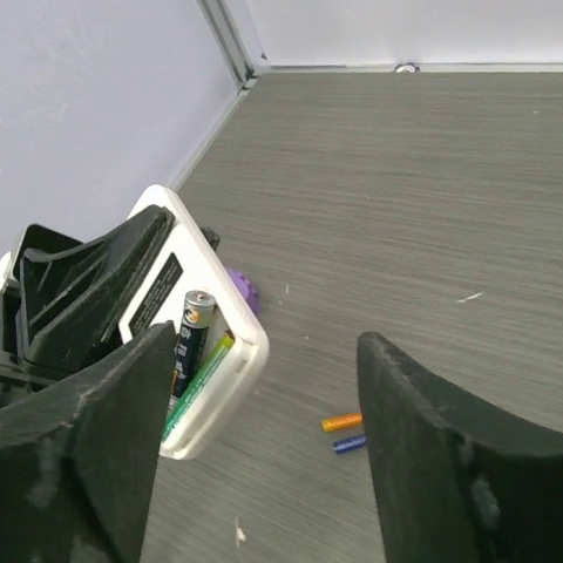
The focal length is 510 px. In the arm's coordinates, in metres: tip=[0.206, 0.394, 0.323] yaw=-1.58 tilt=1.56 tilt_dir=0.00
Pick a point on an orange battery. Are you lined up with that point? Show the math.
Orange battery: at (345, 421)
Where the gripper would land if it went straight down: (424, 547)
Error right in the picture ≈ -0.049 m
Error up in the picture ≈ 0.101 m
Picture right, in the arm's axes = (cos(yaw), sin(yaw)) = (cos(-1.58), sin(-1.58)) = (-0.009, -1.000)
Picture up, in the arm's axes = (-sin(yaw), cos(yaw)) = (1.000, -0.009)
Move = error right × picture right + error up × picture up = -0.049 × (-0.009, -1.000) + 0.101 × (1.000, -0.009) = (0.101, 0.048) m
Target = tip + move = (0.206, 0.394) + (0.101, 0.048) = (0.307, 0.442) m
Distance to move = √(0.101² + 0.048²) = 0.112 m
Lined up (within 0.02 m)? 0.112 ≥ 0.02, so no
